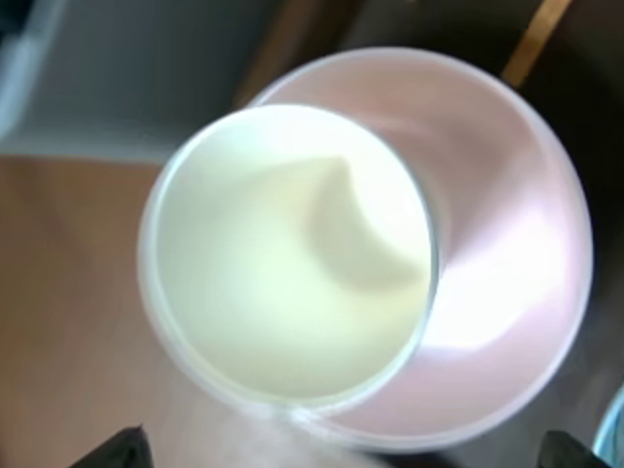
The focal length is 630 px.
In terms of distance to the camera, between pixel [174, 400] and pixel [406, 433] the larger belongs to pixel [174, 400].
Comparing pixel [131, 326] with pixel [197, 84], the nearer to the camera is pixel [197, 84].
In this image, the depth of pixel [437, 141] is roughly 200 mm.
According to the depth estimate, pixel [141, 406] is 291 mm from the camera.
